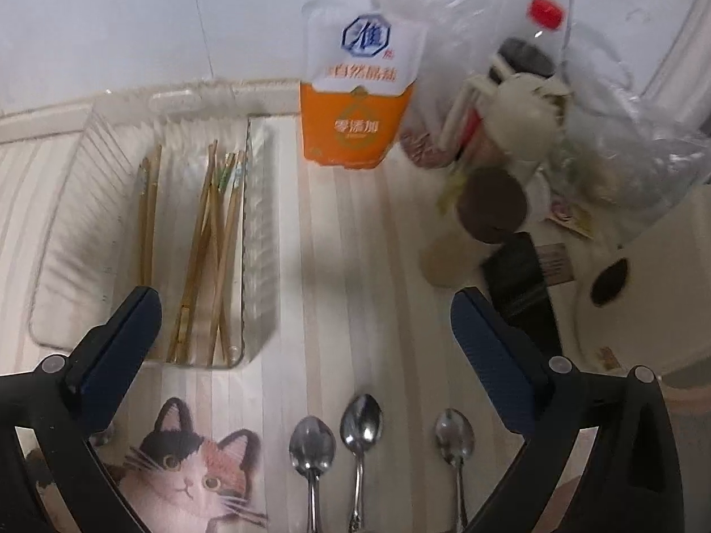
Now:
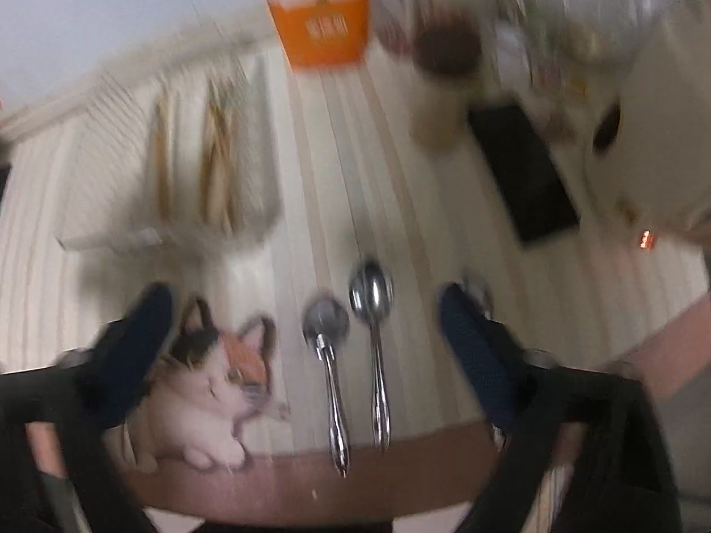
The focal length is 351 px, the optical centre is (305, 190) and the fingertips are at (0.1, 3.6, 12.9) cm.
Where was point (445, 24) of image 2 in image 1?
[490, 158]
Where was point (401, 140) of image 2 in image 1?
[410, 268]
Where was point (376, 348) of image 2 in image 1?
[359, 472]
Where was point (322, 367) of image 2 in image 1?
[305, 487]
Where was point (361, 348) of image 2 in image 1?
[345, 472]
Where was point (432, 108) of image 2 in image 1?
[454, 248]
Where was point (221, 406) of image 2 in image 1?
[196, 506]
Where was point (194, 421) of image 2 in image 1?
[167, 515]
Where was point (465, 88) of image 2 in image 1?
[500, 245]
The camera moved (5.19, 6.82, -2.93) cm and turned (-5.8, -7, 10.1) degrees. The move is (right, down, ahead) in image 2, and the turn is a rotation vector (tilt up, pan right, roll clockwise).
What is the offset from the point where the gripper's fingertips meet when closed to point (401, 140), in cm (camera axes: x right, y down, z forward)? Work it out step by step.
Match in image 1: (410, 268)
Lens distortion: small
Without the rotation = (410, 268) rotated by (5.8, 7, -10.1) degrees = (466, 210)
Parallax in y = 210 − 140 = 70 px
Pixels from centre = 210 − 190 = 20 px
Depth = (focal length × move down − pixels from centre × move ahead) ÷ parallax = (351 × 6.82 − 20 × (-2.93)) ÷ 70 = (2393.82 − (-58.6)) ÷ 70 = 2452.42 ÷ 70 = 35.0 cm
Right of the camera ≈ 10.0 cm
Down from the camera ≈ -5.1 cm
From the fingertips = (right, down, depth) − fingertips = (10.0, -5.1, 35.0) − (0.1, 3.6, 12.9) = (9.9, -8.7, 22.1) cm
Would the fingertips close on that exact spot? no
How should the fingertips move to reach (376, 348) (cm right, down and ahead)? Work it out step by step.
Match in image 1: (359, 472)
Lens distortion: too large to triangulate
Depth ≈ 25.3 cm
Right of the camera ≈ 5.7 cm
Down from the camera ≈ 12.5 cm
From the fingertips = (right, down, depth) − fingertips = (5.7, 12.5, 25.3) − (0.1, 3.6, 12.9) = (5.6, 8.9, 12.4) cm
Would the fingertips close on that exact spot? no
